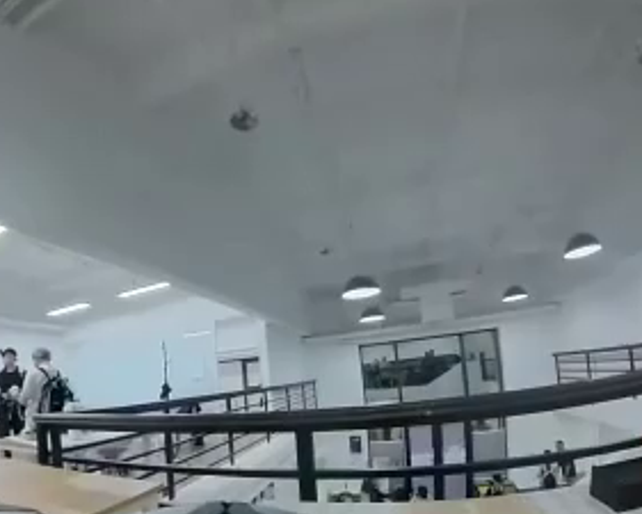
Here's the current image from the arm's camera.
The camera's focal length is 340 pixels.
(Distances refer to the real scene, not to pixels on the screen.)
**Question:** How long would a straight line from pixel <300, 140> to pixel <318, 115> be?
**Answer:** 343 mm

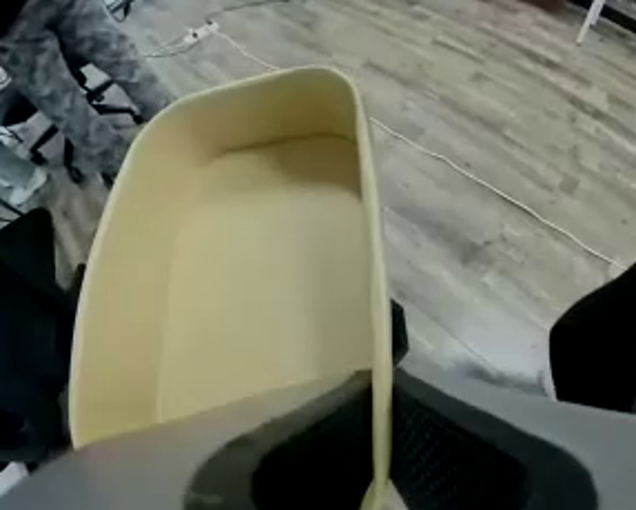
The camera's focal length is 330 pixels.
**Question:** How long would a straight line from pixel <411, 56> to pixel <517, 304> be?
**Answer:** 1286 mm

